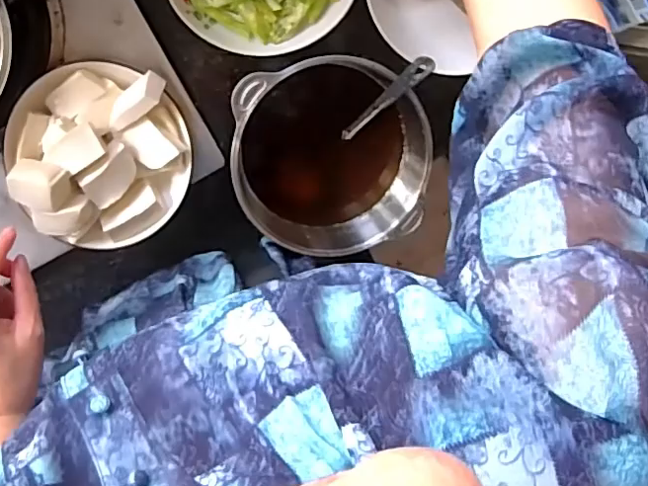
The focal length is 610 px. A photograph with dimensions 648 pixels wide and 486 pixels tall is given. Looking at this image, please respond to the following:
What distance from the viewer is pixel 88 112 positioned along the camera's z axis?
512 millimetres

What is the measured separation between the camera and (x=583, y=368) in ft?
0.67

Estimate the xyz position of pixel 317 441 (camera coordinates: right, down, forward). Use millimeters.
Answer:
(-1, 83, 246)

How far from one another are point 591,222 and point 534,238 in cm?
2.6

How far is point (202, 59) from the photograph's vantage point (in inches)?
22.41

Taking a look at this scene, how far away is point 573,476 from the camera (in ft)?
0.62

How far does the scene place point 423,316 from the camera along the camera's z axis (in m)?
0.26

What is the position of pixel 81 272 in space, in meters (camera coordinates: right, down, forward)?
(-0.261, 0.037, 0.628)

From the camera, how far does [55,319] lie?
2.092 feet

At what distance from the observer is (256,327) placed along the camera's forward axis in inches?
11.37

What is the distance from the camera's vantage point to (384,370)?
10.08 inches

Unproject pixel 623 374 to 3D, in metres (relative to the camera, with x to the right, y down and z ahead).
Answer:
(0.101, 0.046, 0.184)

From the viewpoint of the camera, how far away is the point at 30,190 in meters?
0.50

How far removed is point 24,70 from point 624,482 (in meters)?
0.55
